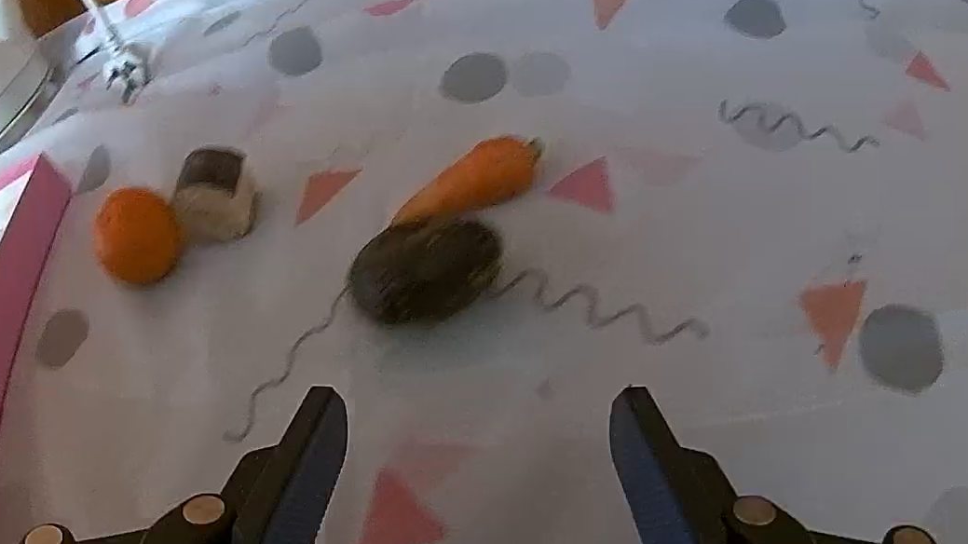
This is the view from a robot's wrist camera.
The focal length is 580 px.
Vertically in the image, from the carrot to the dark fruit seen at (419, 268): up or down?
Down

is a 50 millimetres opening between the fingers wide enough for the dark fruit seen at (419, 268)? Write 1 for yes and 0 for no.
1

